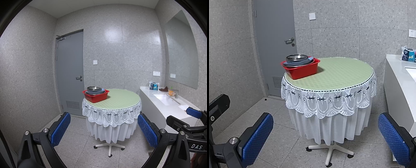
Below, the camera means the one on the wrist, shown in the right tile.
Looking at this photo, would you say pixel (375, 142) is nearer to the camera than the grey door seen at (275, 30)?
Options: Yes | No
Yes
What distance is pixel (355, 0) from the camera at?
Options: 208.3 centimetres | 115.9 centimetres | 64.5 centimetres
115.9 centimetres
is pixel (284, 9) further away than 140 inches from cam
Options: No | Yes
No
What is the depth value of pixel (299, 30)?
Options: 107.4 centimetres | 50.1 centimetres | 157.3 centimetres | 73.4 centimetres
157.3 centimetres
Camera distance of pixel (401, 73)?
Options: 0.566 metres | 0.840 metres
0.840 metres
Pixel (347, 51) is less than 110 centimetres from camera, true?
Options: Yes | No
No
